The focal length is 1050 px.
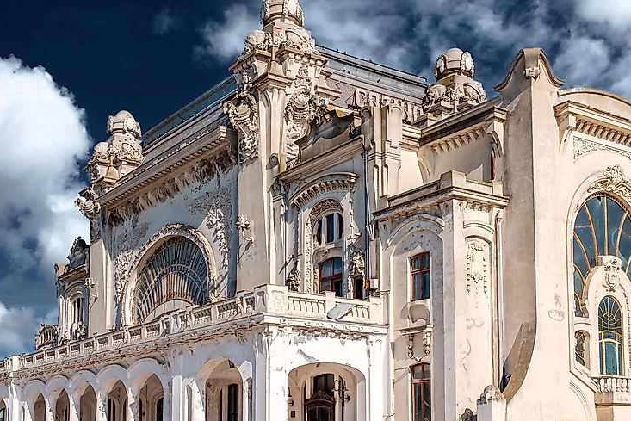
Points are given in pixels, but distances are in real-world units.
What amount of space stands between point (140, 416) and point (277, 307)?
17.0 m

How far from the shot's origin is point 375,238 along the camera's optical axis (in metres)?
37.0

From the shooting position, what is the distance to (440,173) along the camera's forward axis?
38.6 m

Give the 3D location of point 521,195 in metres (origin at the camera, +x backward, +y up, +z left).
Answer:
(-34.95, 0.48, -6.81)

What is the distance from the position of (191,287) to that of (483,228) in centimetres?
1887

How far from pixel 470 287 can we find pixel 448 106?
13000mm

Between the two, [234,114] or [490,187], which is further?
[234,114]

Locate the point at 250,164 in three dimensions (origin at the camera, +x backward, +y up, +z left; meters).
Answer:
(-43.60, 1.93, 2.71)

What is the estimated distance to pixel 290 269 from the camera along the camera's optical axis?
41348 millimetres

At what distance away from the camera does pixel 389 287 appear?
119 ft

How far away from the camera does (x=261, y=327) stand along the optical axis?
109 feet

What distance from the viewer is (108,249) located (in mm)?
58369

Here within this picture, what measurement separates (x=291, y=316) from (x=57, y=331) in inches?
1516

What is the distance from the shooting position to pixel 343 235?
38.9m

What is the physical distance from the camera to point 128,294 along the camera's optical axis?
183 ft

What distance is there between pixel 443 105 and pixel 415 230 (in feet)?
36.9

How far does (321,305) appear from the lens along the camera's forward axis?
34676 mm

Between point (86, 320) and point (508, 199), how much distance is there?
1358 inches

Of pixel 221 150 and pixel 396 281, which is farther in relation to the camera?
pixel 221 150

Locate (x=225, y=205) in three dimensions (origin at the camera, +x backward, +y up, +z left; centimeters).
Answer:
(-4659, 23, 401)

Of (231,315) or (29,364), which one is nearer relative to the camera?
(231,315)
